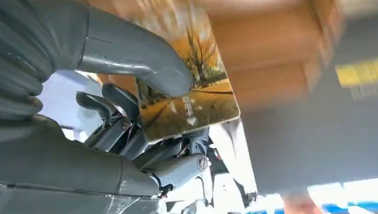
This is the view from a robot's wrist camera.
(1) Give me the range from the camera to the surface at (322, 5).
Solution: Roughly 7.1 in.
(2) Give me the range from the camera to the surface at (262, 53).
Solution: Roughly 8.0 in.
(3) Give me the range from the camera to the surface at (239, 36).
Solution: Roughly 8.1 in.
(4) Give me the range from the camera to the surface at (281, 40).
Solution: Roughly 7.7 in.
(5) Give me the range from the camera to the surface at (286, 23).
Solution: Roughly 7.9 in.
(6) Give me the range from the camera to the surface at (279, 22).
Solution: Roughly 8.0 in.
